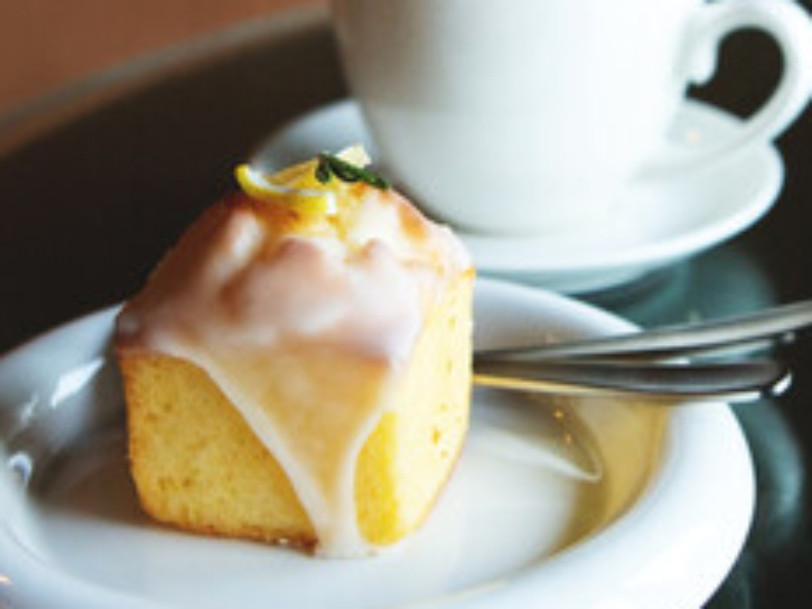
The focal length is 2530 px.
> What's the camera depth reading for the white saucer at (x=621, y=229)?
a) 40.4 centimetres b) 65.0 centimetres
b)
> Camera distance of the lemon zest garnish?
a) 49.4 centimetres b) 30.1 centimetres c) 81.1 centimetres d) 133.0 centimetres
a)
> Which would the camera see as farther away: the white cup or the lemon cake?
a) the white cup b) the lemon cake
a)
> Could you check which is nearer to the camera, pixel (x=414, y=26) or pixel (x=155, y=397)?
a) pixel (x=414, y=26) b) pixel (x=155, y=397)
b)
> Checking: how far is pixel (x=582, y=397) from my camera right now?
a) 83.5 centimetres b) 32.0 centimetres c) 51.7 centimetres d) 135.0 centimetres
c)
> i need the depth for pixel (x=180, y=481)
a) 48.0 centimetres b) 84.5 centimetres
a)
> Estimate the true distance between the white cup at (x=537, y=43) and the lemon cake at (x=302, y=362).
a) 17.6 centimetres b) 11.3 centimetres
a)
